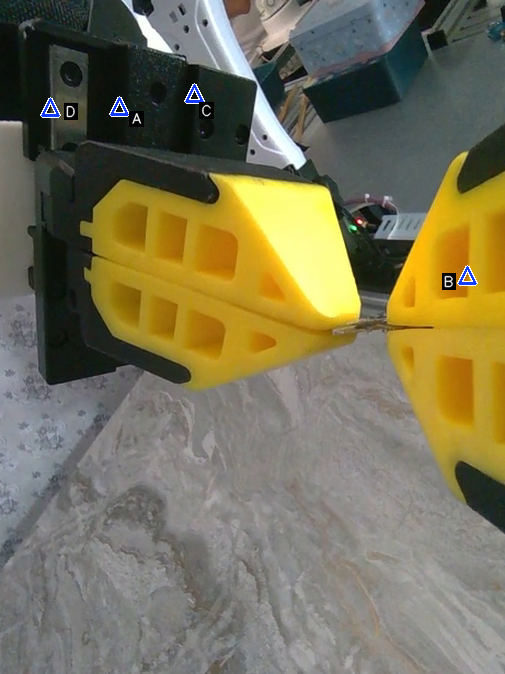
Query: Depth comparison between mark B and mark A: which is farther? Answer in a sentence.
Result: It would be mark A.
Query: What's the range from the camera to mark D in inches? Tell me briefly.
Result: About 4.5 in.
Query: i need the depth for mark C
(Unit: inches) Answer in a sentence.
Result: Mark C sits about 5.0 in away.
